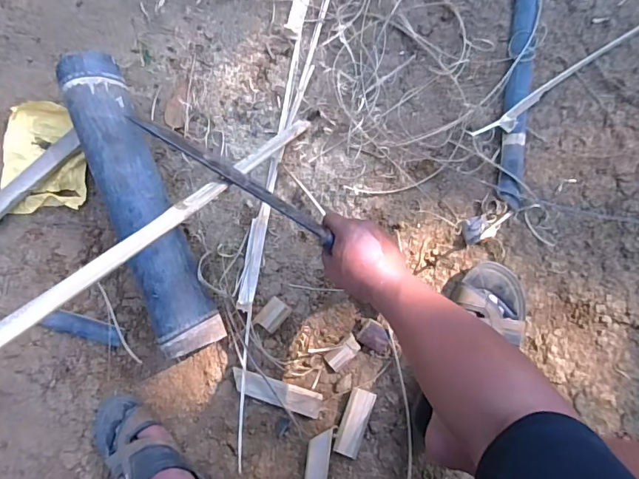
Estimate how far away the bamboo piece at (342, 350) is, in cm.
67.3
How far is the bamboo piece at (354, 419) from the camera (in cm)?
66.4
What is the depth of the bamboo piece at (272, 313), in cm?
69.0
